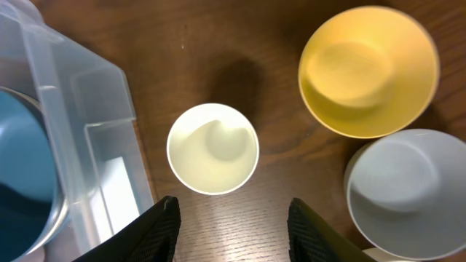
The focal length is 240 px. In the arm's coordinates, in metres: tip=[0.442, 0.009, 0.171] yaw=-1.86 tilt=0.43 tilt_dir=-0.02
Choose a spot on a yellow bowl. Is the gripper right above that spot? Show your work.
Yellow bowl: pixel (369, 70)
Spot straight below the gripper: (246, 171)
Gap right in the image ≈ 0.127 m
Gap up in the image ≈ 0.099 m
Image right, in the arm's axes = (cos(yaw), sin(yaw)) = (cos(-1.86), sin(-1.86)) = (-0.285, -0.958)
Image up, in the arm's axes = (-sin(yaw), cos(yaw)) = (0.958, -0.285)
Move = gap right × image right + gap up × image up = 0.127 × (-0.285, -0.958) + 0.099 × (0.958, -0.285) = (0.059, -0.150) m
Target = tip + move = (0.442, 0.009) + (0.059, -0.150) = (0.501, -0.141) m
Distance to move = √(0.059² + (-0.150)²) = 0.161 m
Lined up (within 0.02 m)? 0.161 ≥ 0.02, so no
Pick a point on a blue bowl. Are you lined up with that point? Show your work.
Blue bowl: pixel (28, 172)
Spot straight below the gripper: (246, 171)
Gap right in the image ≈ -0.260 m
Gap up in the image ≈ -0.019 m
Image right, in the arm's axes = (cos(yaw), sin(yaw)) = (cos(-1.86), sin(-1.86)) = (-0.285, -0.958)
Image up, in the arm's axes = (-sin(yaw), cos(yaw)) = (0.958, -0.285)
Move = gap right × image right + gap up × image up = -0.260 × (-0.285, -0.958) + (-0.019) × (0.958, -0.285) = (0.056, 0.254) m
Target = tip + move = (0.442, 0.009) + (0.056, 0.254) = (0.498, 0.263) m
Distance to move = √(0.056² + 0.254²) = 0.260 m
Lined up (within 0.02 m)? 0.260 ≥ 0.02, so no
